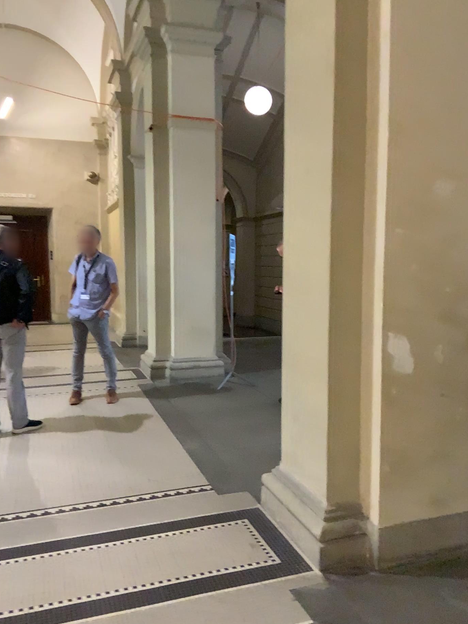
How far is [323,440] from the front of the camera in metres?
2.77

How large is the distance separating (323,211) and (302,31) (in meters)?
0.90

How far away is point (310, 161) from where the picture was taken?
8.99 feet

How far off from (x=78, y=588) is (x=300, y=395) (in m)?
1.40

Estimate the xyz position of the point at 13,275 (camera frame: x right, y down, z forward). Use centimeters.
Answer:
(-186, -31, 458)

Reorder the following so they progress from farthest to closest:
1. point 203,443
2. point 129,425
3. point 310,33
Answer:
point 129,425 → point 203,443 → point 310,33

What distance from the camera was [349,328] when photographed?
267 cm

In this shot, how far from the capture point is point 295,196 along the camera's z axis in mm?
2819

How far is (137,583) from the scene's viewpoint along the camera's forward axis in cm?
250

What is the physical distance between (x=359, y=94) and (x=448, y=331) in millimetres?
1220

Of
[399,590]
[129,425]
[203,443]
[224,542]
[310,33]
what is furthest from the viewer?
[129,425]

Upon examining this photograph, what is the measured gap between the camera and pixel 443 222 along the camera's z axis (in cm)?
259

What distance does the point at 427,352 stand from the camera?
2.64 metres

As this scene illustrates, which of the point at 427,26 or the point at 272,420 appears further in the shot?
the point at 272,420

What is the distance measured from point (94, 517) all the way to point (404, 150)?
2.60 m

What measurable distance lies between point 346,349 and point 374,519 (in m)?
0.84

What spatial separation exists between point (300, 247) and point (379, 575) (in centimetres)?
166

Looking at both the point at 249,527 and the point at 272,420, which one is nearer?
the point at 249,527

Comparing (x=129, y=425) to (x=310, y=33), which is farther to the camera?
(x=129, y=425)

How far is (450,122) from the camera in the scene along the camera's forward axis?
2.56m

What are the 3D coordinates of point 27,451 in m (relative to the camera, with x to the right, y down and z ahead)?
(-1.58, 1.07, 4.18)

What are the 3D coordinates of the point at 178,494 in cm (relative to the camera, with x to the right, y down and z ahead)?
(-35, 116, 347)

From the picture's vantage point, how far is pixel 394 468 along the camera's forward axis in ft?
8.70
